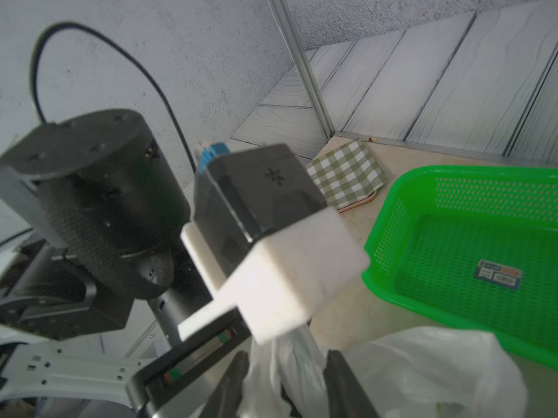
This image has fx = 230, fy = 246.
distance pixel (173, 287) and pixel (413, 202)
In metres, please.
0.463 metres.
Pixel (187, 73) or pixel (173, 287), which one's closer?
Pixel (173, 287).
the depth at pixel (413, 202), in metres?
0.459 metres.
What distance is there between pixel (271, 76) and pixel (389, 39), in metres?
0.317 metres.
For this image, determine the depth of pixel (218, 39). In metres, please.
0.597 metres.
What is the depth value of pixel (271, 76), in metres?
0.698 metres.
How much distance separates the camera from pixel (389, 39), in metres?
0.516 metres.
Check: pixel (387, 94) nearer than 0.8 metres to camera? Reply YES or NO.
YES.
